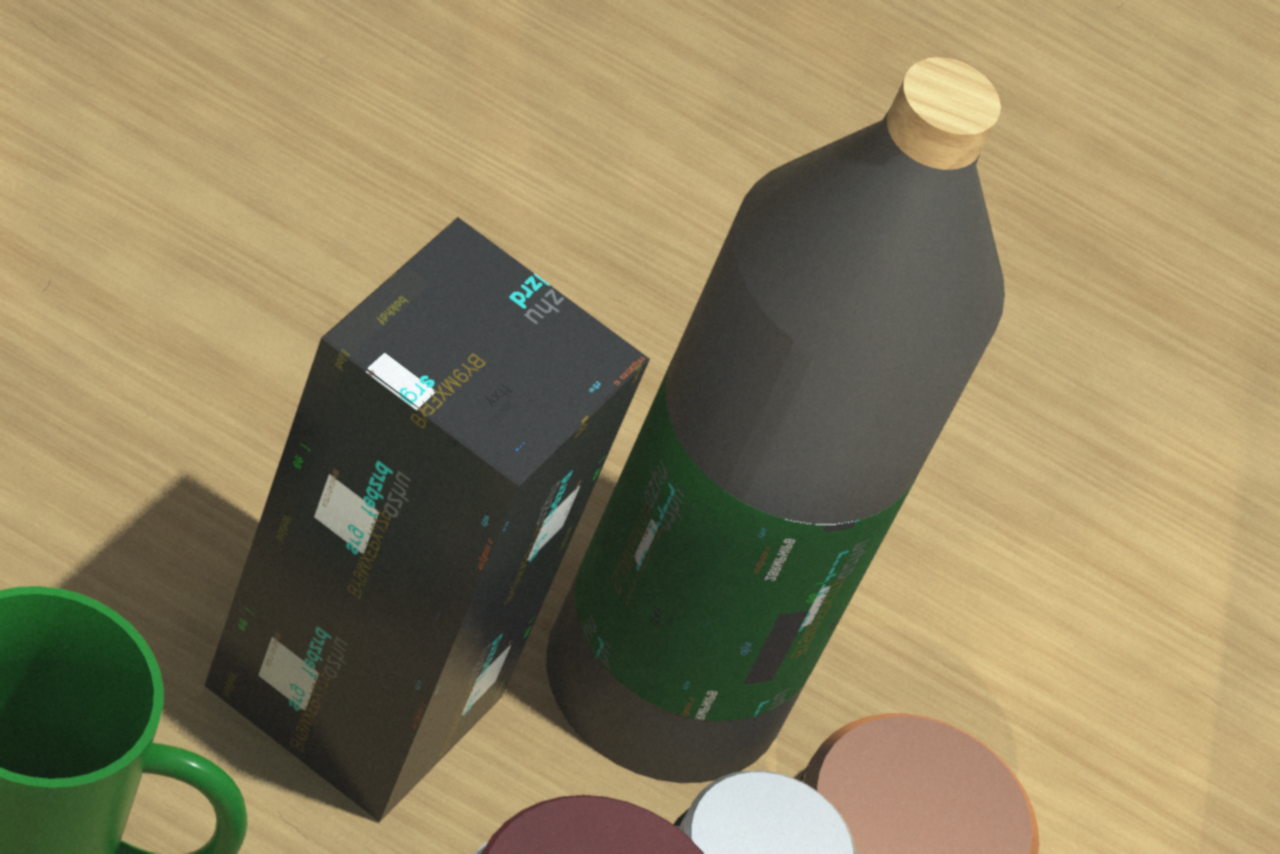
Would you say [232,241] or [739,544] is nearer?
[739,544]

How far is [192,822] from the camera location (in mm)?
1344

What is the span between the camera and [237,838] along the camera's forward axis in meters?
1.27

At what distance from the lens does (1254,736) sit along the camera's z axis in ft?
4.88

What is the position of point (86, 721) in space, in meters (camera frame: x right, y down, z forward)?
(-0.177, 0.094, 1.301)

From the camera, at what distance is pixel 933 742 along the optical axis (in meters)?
1.40

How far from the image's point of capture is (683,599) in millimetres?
1331

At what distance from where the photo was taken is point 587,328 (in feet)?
4.14

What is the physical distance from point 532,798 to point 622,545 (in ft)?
0.33

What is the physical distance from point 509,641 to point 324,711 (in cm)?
6.6

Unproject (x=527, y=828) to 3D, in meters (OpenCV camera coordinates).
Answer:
(-0.033, 0.119, 1.204)

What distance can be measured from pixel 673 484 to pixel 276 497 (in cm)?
12.7

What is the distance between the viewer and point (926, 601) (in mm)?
1485

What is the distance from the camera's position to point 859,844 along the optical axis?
4.488 ft

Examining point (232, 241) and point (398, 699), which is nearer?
point (398, 699)

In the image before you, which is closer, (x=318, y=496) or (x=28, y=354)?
(x=318, y=496)

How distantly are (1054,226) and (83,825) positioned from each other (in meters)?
0.54

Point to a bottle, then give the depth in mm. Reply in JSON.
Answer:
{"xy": [784, 437], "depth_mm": 1259}
